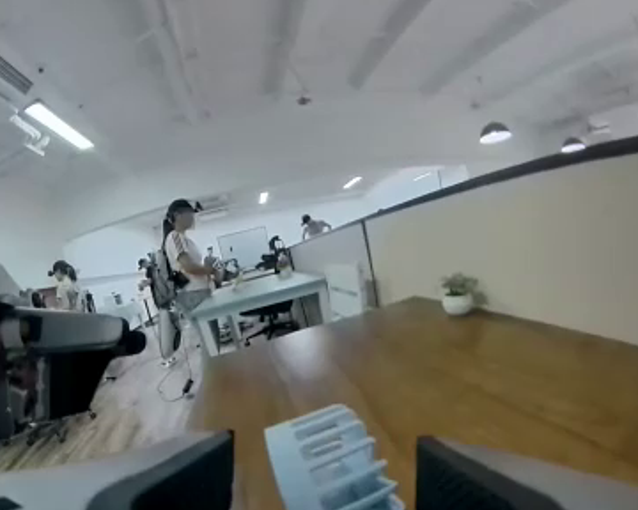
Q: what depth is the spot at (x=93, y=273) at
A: 3981mm
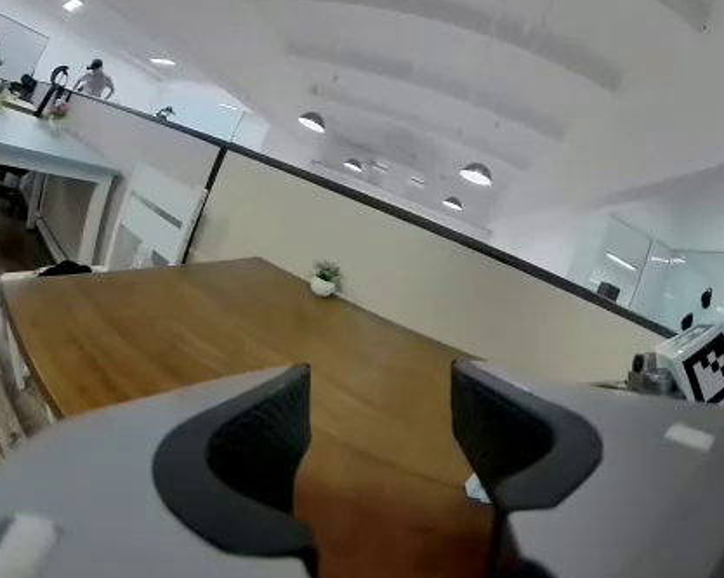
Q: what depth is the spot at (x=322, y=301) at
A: 636mm
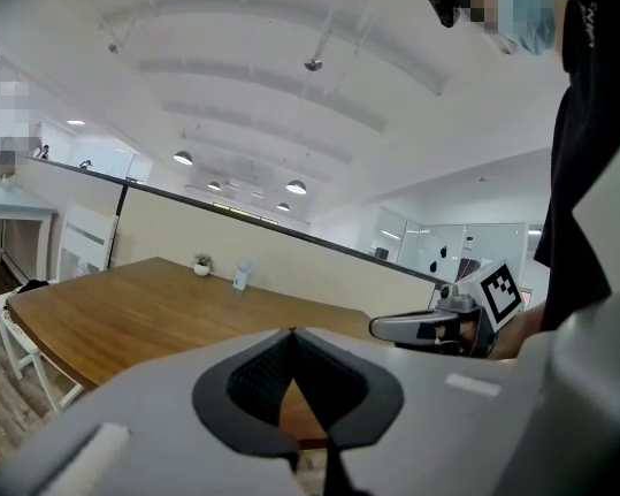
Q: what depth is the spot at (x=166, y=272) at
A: 491mm
